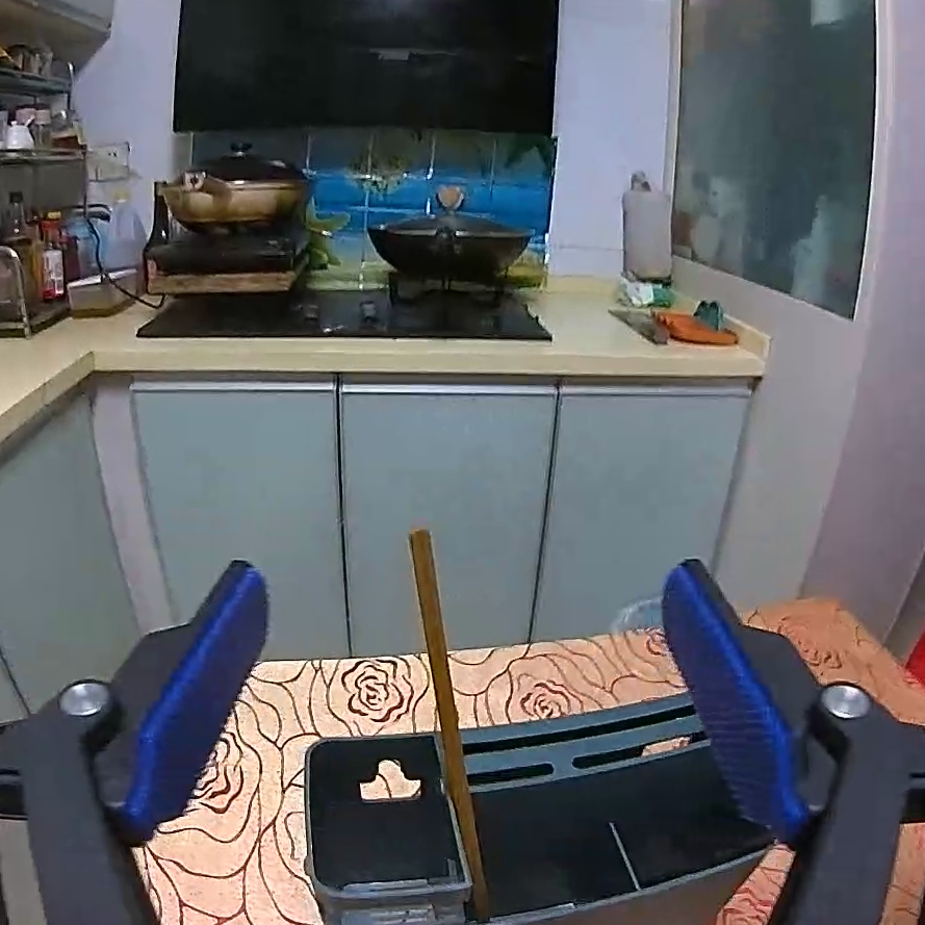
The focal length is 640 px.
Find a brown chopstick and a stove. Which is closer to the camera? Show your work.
Brown chopstick: pixel (422, 561), depth ≈ 19.8 cm
Stove: pixel (440, 312), depth ≈ 122.8 cm
Compare the depths: 19.8 < 122.8
Answer: brown chopstick
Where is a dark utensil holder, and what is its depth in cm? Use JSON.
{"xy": [614, 847], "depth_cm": 24.1}
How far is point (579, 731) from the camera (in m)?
0.251
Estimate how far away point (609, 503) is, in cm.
114.9
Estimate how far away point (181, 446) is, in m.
1.029
